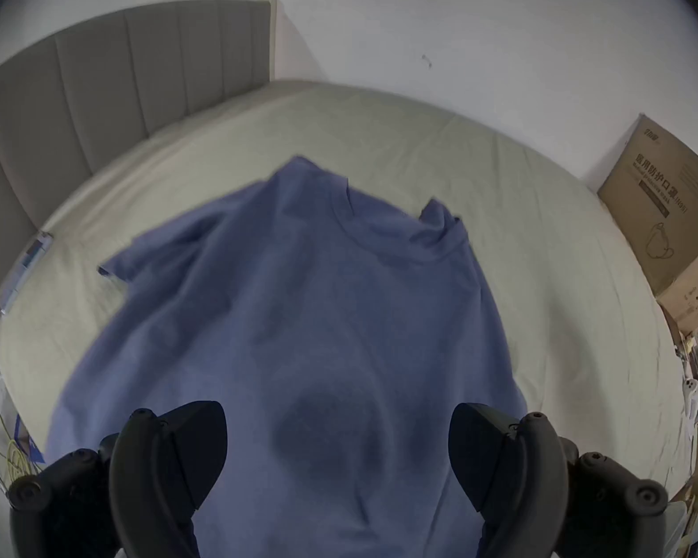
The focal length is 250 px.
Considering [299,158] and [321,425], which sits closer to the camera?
[321,425]

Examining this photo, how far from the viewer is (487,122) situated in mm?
753

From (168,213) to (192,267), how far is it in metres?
0.132

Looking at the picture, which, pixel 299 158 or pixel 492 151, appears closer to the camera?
pixel 299 158

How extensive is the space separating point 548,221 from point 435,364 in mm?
395

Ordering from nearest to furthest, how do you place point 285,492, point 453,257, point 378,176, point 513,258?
point 285,492 < point 453,257 < point 513,258 < point 378,176

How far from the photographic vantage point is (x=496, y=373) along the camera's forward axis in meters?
0.181

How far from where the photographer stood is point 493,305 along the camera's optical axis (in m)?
0.223

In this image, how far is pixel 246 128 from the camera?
0.406 m

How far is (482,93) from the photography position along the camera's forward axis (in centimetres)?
67.6

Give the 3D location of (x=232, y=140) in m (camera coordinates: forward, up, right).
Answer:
(0.368, 0.246, -0.201)

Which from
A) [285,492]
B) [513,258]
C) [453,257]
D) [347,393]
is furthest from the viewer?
[513,258]

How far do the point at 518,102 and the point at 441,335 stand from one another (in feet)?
3.302

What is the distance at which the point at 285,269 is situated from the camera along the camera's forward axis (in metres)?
0.198

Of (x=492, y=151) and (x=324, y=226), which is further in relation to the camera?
(x=492, y=151)

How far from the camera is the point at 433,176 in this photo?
365 mm

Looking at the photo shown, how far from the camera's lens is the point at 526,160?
58.4 centimetres

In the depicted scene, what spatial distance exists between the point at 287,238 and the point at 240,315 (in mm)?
81

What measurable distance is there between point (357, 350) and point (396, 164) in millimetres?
308

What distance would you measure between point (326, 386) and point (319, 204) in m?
0.172

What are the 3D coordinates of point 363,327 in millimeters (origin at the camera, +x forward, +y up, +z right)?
(188, -37, 11)

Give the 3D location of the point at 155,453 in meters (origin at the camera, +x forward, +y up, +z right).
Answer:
(0.041, -0.045, -0.050)

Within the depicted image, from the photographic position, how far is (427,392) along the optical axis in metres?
0.165
